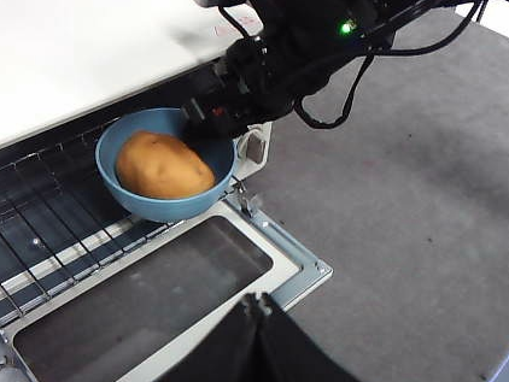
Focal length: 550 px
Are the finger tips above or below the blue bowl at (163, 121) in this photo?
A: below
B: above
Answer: A
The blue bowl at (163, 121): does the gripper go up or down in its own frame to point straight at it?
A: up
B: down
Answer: B
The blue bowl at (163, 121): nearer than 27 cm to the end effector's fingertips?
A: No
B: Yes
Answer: A
